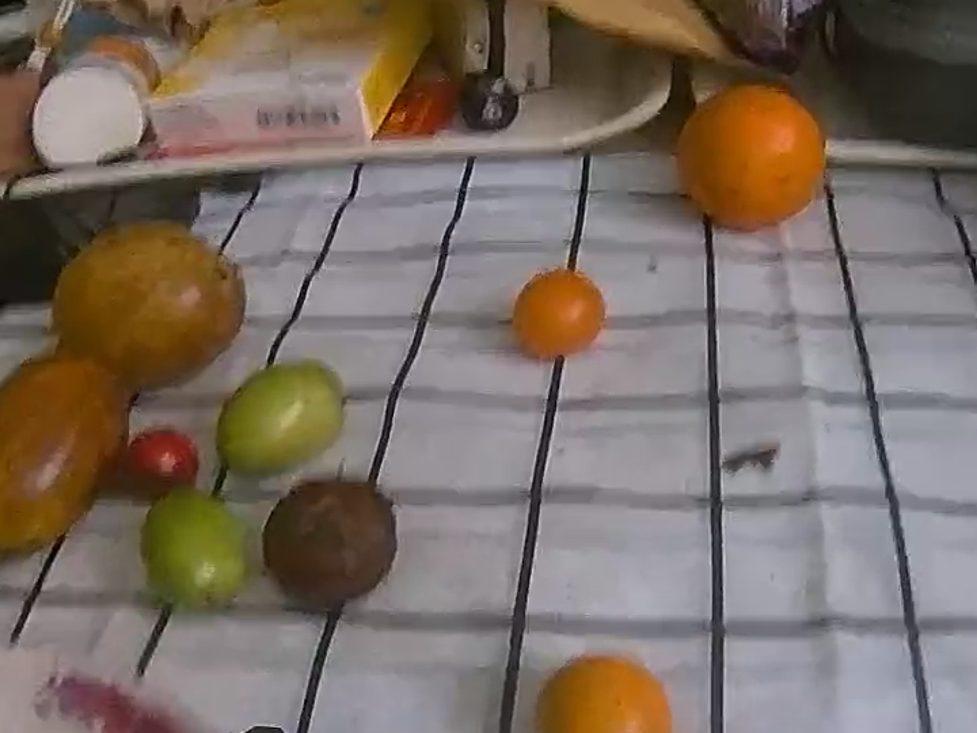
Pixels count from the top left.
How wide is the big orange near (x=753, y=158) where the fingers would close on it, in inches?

Around 2.1 inches, I'd say.

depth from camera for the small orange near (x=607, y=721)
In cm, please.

Looks like 19.8 centimetres.

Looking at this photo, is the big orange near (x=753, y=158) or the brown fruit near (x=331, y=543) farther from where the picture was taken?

The big orange is farther.

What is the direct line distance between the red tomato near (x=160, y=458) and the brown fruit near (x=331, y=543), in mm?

Around 68 millimetres, point to point.

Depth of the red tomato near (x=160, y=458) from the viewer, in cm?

I'd say 26.1 centimetres.

